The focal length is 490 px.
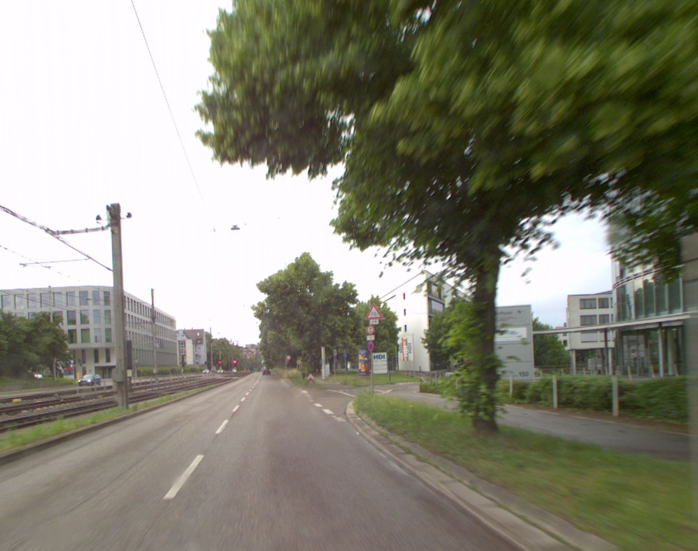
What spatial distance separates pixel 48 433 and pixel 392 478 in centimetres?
804

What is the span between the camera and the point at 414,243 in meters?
9.07

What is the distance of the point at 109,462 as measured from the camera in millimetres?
7353

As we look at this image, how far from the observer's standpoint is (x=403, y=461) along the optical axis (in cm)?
778

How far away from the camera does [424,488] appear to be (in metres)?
6.20

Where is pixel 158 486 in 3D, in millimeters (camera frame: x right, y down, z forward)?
(-2514, 2713, 5829)

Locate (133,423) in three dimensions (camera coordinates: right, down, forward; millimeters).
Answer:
(-6338, 4181, 13104)

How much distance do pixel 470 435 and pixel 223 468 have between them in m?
4.17

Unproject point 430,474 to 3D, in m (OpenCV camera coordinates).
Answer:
(1.09, 2.66, 6.59)

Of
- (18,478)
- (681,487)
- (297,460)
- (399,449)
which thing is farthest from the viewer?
(399,449)

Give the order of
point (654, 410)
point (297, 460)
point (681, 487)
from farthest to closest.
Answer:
point (654, 410) > point (297, 460) > point (681, 487)

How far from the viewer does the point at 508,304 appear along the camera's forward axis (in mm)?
29110

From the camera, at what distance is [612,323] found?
38341 millimetres

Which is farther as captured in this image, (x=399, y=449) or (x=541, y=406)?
(x=541, y=406)

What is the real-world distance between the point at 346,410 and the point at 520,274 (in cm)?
1008

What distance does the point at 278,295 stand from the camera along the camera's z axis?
37166 mm

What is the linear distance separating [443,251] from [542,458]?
428 centimetres

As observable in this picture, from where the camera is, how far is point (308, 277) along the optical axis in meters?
37.8

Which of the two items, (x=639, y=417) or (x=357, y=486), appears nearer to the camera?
(x=357, y=486)

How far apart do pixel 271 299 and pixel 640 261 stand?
2810 cm

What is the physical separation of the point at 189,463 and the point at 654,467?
6414mm

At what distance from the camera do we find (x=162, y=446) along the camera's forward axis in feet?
29.9

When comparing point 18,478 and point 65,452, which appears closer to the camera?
point 18,478
